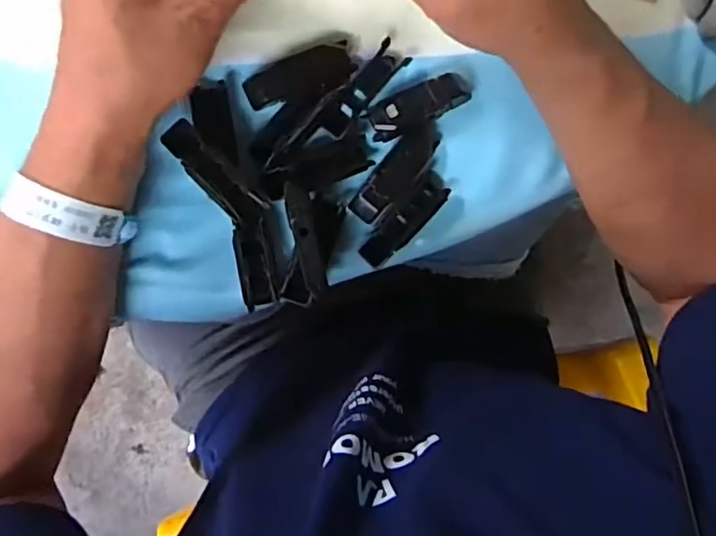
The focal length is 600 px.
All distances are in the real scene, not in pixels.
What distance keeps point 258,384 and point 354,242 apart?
0.821ft

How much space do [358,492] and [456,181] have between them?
193mm

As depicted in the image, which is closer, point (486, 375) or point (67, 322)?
point (67, 322)

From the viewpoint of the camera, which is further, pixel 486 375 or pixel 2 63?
pixel 486 375

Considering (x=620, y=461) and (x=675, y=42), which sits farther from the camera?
(x=675, y=42)

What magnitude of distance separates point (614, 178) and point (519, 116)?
75 mm

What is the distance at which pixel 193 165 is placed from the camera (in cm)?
33.8

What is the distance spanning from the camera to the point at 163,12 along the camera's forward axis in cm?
27.9

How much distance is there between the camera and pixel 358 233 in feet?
1.236

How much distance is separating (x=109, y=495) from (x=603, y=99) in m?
1.223

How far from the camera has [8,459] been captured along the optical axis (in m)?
0.321

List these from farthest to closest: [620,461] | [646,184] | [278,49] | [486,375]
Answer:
[486,375] > [278,49] > [646,184] > [620,461]

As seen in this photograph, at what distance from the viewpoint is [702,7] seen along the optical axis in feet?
1.227

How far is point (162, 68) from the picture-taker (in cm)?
29.2

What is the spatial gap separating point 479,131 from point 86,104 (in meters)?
0.223

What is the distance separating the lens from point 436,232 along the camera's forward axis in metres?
0.381

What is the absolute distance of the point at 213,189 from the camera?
345 millimetres

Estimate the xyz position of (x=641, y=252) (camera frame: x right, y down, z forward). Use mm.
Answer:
(172, -9, 362)

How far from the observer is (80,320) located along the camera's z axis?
32.7 centimetres

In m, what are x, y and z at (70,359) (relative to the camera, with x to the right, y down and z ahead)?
(-0.154, 0.049, 0.330)

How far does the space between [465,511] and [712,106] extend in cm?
123.6

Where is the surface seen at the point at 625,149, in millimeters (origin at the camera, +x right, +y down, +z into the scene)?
(145, -64, 321)

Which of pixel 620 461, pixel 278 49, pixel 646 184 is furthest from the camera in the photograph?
pixel 278 49
